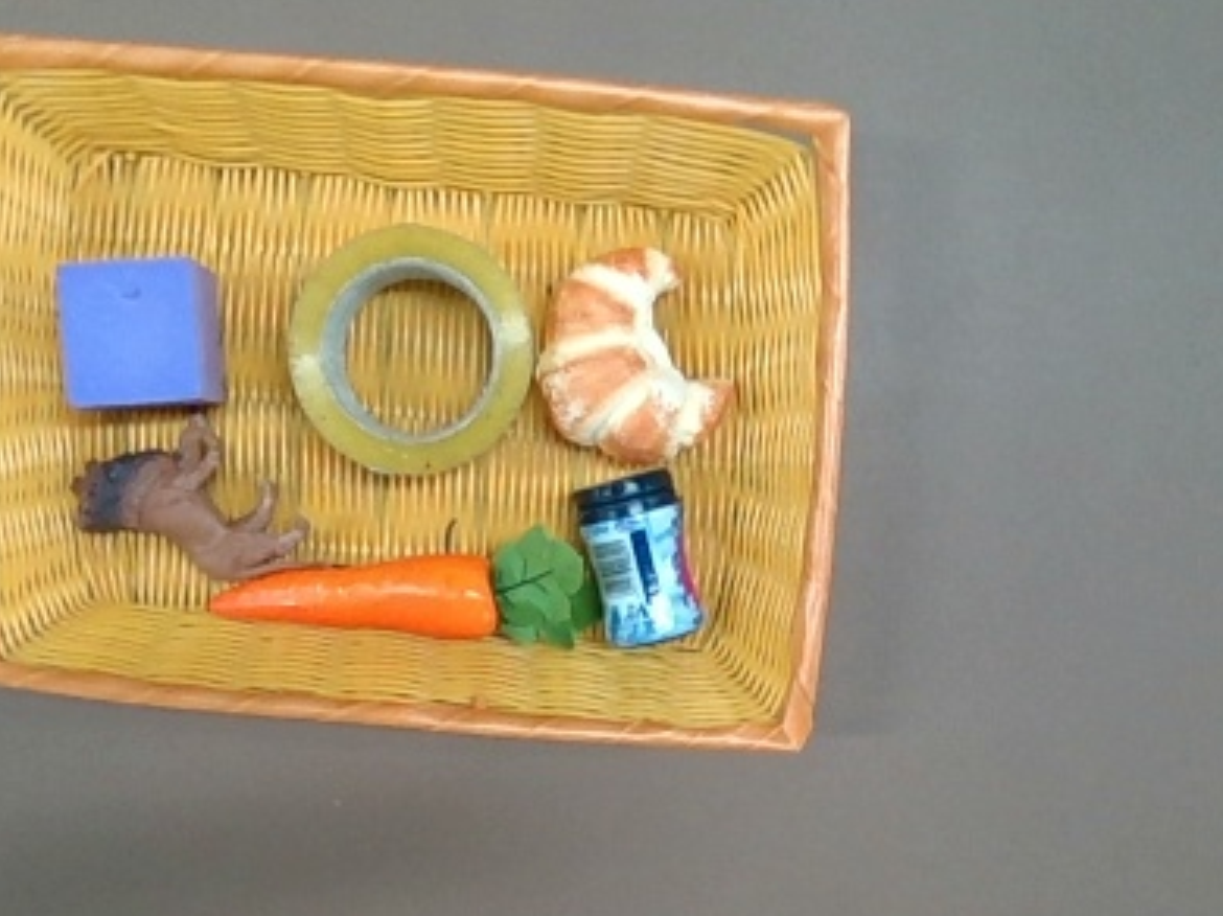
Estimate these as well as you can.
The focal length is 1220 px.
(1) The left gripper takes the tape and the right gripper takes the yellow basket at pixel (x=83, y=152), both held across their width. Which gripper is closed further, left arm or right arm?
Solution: left arm
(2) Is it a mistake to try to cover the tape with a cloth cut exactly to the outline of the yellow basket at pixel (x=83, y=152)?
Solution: no
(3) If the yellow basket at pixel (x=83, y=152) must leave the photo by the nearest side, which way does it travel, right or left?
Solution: left
